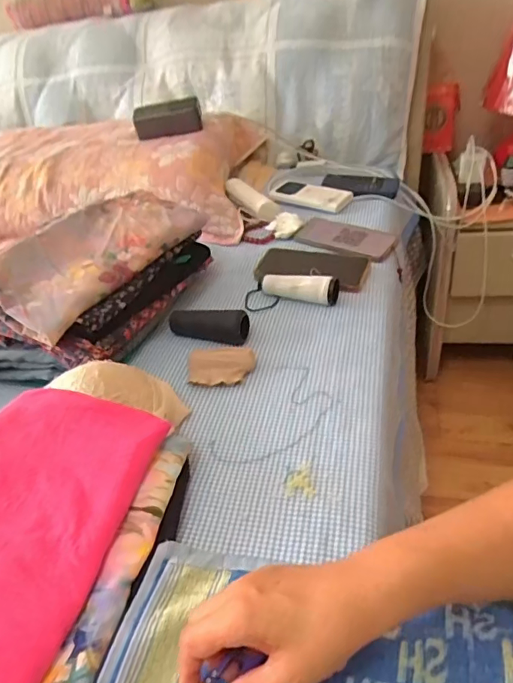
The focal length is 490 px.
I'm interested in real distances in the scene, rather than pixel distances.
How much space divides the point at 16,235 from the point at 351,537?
2.755 feet

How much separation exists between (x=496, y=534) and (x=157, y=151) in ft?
2.769

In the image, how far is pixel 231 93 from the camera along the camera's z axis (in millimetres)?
1096

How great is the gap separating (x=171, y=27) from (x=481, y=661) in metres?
1.239

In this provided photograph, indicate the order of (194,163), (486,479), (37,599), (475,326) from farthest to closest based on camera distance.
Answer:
(475,326) → (486,479) → (194,163) → (37,599)

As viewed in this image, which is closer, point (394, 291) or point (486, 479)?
point (394, 291)

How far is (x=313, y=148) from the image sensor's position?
1.085m

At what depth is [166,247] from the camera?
2.160 ft

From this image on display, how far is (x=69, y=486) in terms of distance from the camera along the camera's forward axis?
1.350ft

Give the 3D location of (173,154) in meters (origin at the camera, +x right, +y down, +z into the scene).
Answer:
(-0.151, -0.340, 0.911)

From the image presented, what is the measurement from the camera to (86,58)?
1160 mm

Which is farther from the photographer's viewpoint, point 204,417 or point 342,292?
point 342,292

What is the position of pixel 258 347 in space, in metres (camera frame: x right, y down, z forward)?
(0.001, 0.009, 0.618)

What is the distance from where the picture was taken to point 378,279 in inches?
29.63

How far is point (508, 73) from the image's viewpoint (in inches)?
39.76

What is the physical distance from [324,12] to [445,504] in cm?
100.0

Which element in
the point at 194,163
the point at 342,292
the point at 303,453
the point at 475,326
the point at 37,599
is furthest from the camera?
the point at 475,326

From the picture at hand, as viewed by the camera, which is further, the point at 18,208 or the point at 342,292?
the point at 18,208

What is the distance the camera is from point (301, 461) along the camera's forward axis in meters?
0.480

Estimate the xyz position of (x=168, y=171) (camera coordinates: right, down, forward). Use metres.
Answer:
(-0.156, -0.299, 0.882)

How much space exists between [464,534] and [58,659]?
29.0 cm

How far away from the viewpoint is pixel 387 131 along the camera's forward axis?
3.516ft

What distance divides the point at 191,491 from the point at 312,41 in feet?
3.166
